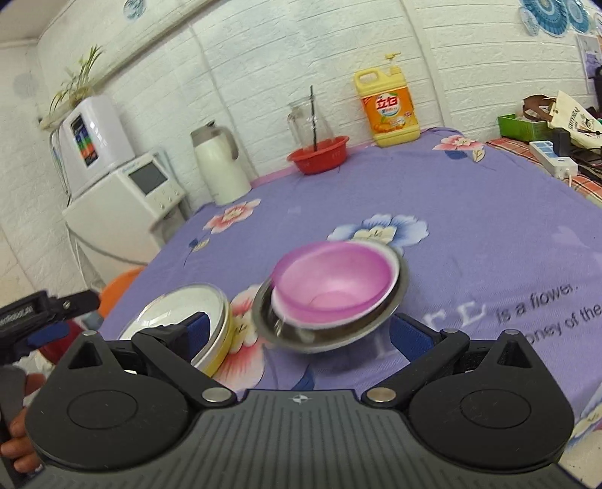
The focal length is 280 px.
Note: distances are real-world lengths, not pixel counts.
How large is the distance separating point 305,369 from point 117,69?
1.17 meters

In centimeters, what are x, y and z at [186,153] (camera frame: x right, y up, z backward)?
(-42.0, 33.0, -92.1)

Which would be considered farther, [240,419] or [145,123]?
[145,123]

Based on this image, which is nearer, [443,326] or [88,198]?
[443,326]

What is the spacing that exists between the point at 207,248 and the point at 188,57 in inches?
27.30

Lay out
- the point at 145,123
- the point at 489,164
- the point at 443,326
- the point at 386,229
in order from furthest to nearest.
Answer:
the point at 145,123 → the point at 489,164 → the point at 386,229 → the point at 443,326

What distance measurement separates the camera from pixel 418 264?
0.29 m

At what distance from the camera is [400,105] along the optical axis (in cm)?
68.2

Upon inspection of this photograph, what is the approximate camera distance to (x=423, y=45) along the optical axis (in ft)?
2.18

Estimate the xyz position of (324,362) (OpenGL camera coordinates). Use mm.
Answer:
(20, -102, -229)

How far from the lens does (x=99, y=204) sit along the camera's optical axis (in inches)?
30.33

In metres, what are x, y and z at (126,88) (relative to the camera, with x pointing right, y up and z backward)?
(-0.671, 0.597, -0.793)

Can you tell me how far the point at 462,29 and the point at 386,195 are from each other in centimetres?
75.4

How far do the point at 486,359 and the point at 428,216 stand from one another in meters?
0.33

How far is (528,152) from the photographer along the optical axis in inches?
22.35

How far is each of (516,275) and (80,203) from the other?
45.73 inches

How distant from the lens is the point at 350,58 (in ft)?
2.38

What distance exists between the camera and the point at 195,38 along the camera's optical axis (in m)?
0.71

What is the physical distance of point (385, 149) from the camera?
741 millimetres

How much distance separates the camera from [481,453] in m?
0.03

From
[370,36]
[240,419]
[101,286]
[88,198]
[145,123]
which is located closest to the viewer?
[240,419]

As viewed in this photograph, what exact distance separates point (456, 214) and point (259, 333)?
293mm

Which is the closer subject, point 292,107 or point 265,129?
point 292,107
